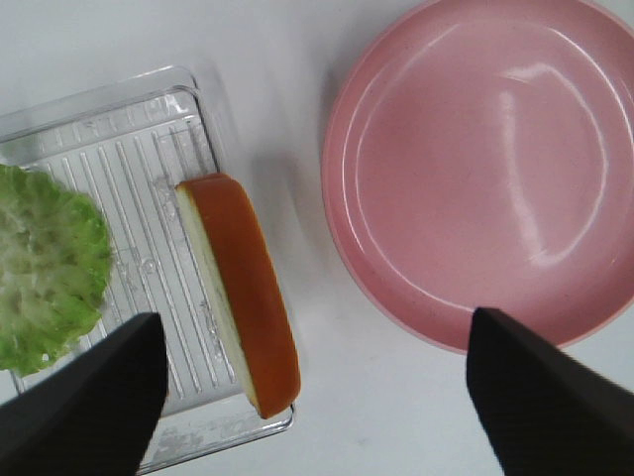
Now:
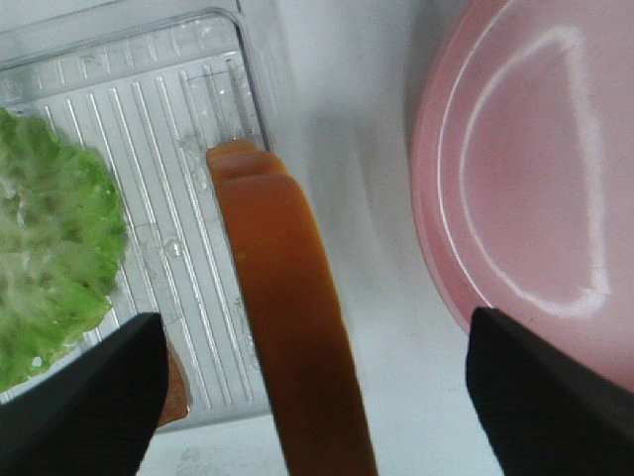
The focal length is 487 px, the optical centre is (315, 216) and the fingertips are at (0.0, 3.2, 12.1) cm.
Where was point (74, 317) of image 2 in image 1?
[72, 324]
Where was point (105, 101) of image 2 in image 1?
[95, 157]
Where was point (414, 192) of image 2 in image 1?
[326, 204]
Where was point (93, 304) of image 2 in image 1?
[86, 314]
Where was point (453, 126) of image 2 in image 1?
[351, 155]
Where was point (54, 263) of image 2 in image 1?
[56, 281]
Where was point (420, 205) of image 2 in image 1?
[331, 213]
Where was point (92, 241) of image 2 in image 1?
[85, 263]
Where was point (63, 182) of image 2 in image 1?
[63, 219]
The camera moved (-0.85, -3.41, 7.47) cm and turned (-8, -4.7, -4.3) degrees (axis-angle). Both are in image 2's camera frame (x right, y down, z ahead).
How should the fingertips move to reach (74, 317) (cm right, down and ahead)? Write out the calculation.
In image 1: (72, 324)
Lens distortion: small
With the camera's turn undone = (72, 324) rotated by (8, 4.7, 4.3) degrees = (119, 236)
Parallax in y = 236 − 317 = -81 px
Pixels from centre = 236 − 216 = 20 px
Depth = (focal length × move down − pixels from centre × move ahead) / parallax = (487 × (-3.41) − 20 × 7.47) / (-81) = (-1660.67 − 149.4) / (-81) = -1810.07 / (-81) = 22.3 cm
Right of the camera = (x − centre x) × depth / focal length = (74 − 315) × 22.3 / 487 = -11.0 cm
Down from the camera = (y − centre y) × depth / focal length = (317 − 216) × 22.3 / 487 = 4.6 cm
From the fingertips = (right, down, depth) − fingertips = (-11.0, 4.6, 22.3) − (0.0, 3.2, 12.1) = (-11.0, 1.4, 10.2) cm
Between the fingers? no
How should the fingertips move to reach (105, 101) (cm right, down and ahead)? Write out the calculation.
In image 1: (95, 157)
Lens distortion: small
With the camera's turn undone = (95, 157) rotated by (8, 4.7, 4.3) degrees = (143, 75)
Parallax in x = 143 − 105 = 38 px
Pixels from centre = 143 − 315 = -172 px
Depth = (focal length × move right − pixels from centre × move ahead) / parallax = (487 × (-0.85) − (-172) × 7.47) / 38 = (-413.95 − (-1284.84)) / 38 = 870.89 / 38 = 22.9 cm
Right of the camera ≈ -9.7 cm
Down from the camera ≈ -5.3 cm
From the fingertips = (right, down, depth) − fingertips = (-9.7, -5.3, 22.9) − (0.0, 3.2, 12.1) = (-9.7, -8.5, 10.8) cm
Between the fingers? no
